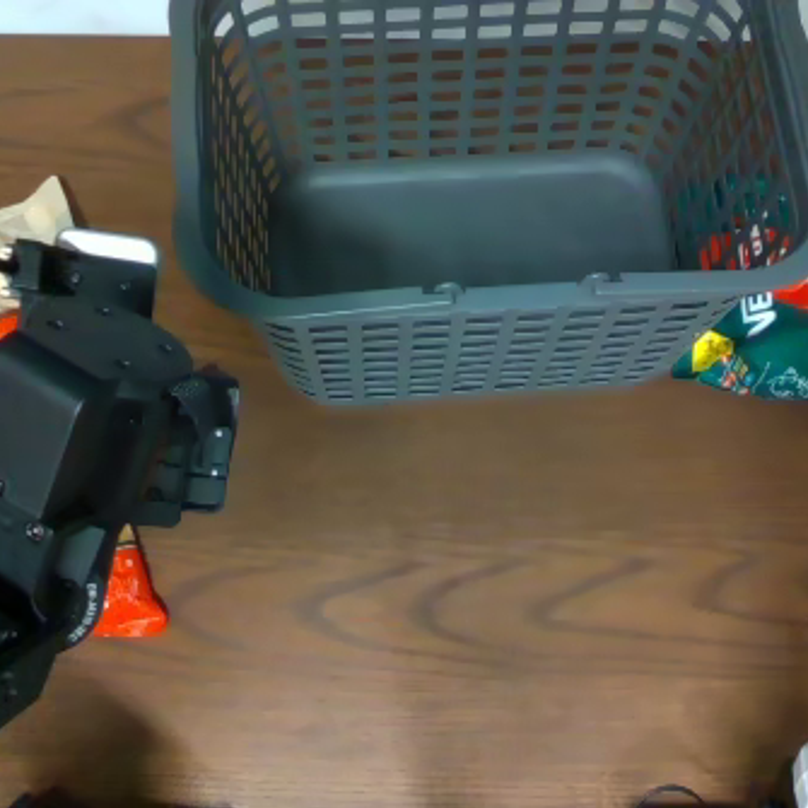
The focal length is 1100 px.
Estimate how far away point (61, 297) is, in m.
0.38
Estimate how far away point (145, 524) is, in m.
0.51
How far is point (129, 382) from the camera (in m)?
0.35
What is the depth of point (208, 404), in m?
0.51
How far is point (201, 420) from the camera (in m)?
0.51
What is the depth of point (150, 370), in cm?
36.4
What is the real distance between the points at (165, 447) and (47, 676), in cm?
13.7
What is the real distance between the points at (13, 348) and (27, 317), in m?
0.02
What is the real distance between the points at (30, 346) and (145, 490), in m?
0.16
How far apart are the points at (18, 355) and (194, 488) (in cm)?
18.9
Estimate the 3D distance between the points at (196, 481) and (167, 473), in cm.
2.8
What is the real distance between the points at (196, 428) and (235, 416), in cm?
1.9
